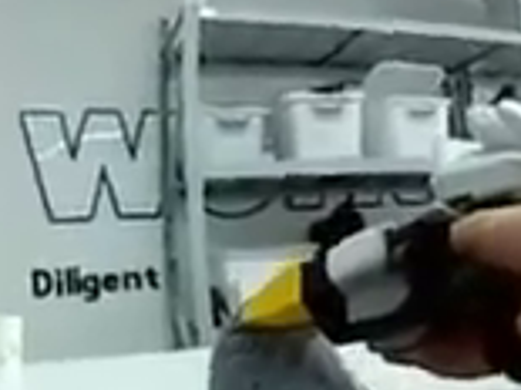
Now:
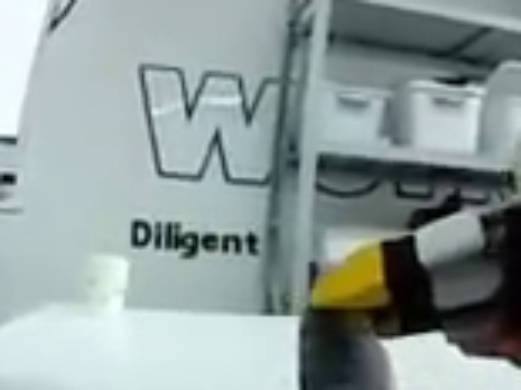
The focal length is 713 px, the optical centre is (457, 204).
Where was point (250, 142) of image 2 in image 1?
[137, 176]
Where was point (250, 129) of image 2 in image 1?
[135, 162]
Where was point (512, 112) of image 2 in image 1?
[393, 112]
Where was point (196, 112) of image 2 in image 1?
[80, 152]
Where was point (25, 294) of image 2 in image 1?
out of view
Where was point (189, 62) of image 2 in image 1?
[68, 102]
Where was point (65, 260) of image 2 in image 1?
out of view
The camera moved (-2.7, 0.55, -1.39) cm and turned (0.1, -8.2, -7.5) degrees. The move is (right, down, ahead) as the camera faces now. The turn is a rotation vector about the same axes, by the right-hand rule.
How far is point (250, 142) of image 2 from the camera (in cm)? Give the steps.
In image 1: (137, 176)
Lens distortion: too large to triangulate
Estimated depth ≈ 286.1 cm
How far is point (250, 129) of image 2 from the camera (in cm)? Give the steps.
In image 1: (135, 162)
Lens distortion: too large to triangulate
Estimated depth ≈ 286.3 cm
